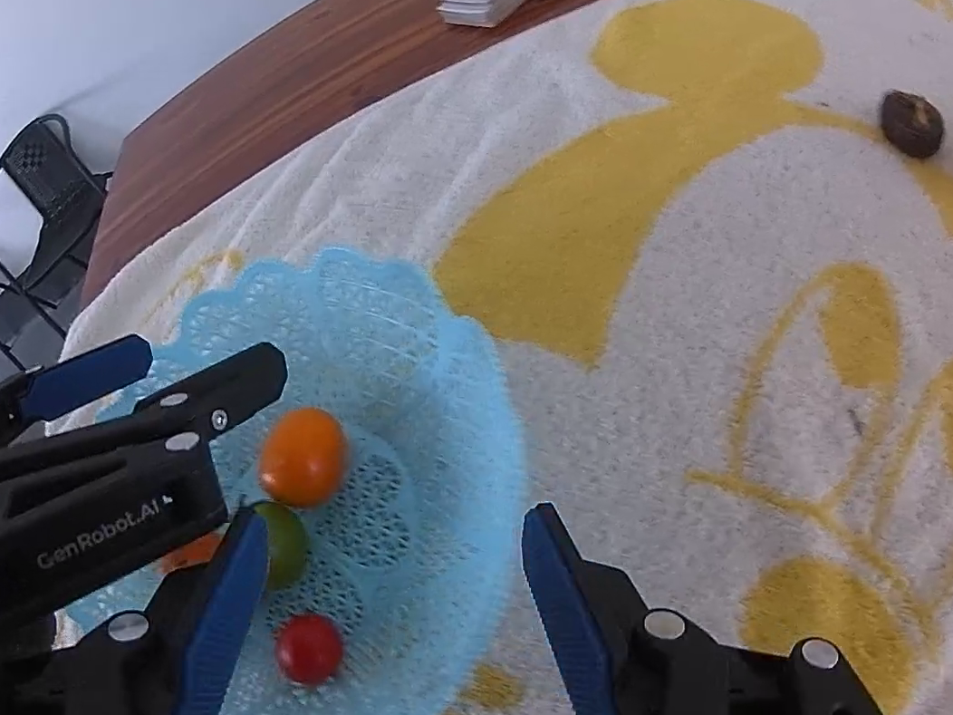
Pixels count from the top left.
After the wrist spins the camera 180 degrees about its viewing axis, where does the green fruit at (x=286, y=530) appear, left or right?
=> right
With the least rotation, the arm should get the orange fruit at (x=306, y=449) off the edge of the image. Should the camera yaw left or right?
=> right
